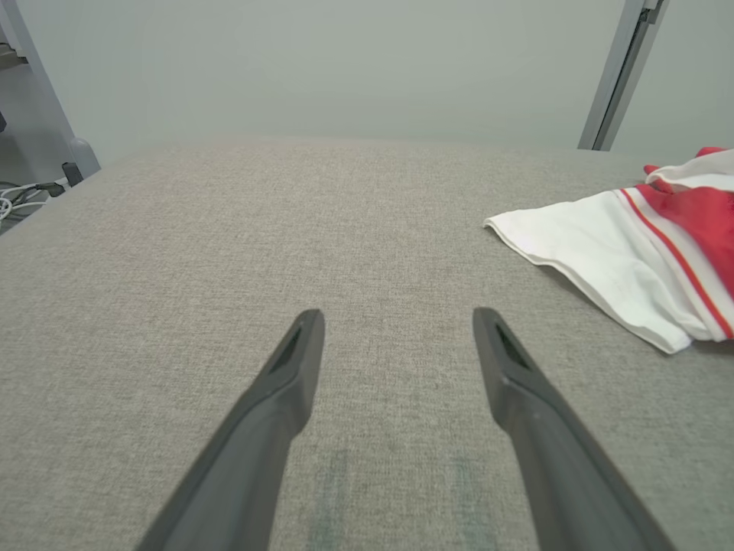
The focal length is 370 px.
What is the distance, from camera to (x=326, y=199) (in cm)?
28.5

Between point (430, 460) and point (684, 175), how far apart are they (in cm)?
22.9

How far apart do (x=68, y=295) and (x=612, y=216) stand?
332mm

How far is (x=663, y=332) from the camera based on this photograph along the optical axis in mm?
166

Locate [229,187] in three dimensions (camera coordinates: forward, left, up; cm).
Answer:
(31.0, 10.7, 6.9)

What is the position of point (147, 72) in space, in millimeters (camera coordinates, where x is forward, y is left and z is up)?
(671, 370, 344)

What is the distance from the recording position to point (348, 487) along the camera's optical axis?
5.24 inches

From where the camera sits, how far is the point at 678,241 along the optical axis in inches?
7.40

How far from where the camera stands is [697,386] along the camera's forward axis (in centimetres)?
14.9

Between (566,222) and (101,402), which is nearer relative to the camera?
(101,402)

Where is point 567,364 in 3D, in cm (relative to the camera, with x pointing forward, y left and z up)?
(16.2, -9.3, -4.1)

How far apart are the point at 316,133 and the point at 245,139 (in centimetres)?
33.0

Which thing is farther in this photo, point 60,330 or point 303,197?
point 303,197

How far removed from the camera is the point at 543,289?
0.198 metres

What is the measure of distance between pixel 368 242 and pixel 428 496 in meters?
0.150

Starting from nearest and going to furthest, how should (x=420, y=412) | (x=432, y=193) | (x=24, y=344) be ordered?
(x=420, y=412) < (x=24, y=344) < (x=432, y=193)

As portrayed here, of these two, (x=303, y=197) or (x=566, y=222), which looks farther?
(x=303, y=197)

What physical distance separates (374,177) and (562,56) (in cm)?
48.9

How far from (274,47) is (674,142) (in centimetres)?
72.8

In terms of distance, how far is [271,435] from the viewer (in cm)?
7.1

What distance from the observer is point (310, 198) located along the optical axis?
28.8cm

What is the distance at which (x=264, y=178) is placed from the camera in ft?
1.053

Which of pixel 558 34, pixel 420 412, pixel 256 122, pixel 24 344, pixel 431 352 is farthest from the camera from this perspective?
pixel 256 122
